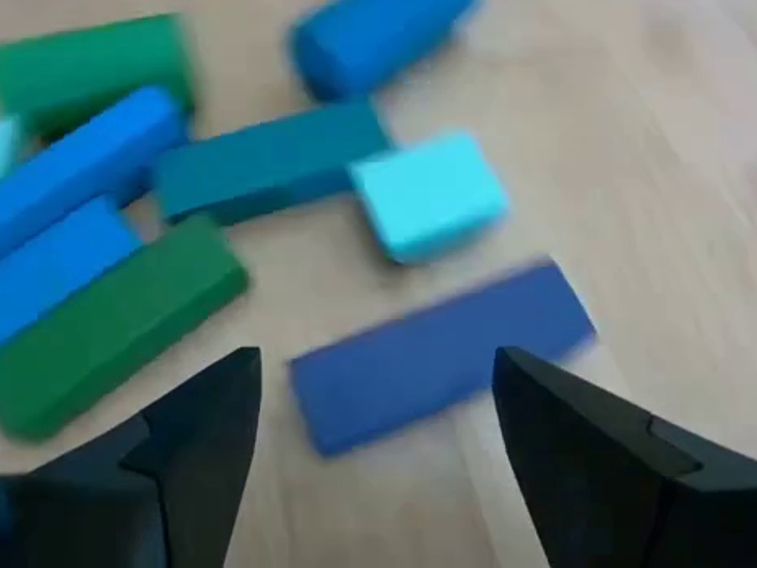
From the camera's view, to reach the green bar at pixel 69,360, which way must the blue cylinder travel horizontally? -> left
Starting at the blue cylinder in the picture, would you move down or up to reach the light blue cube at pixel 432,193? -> down
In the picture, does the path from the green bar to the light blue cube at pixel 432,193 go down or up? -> up
